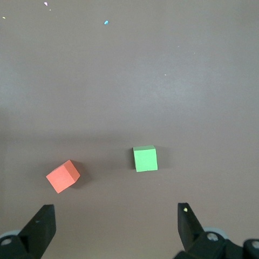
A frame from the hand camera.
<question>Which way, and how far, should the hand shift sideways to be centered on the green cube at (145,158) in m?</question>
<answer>0.054 m right</answer>
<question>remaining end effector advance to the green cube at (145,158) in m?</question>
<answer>0.396 m</answer>
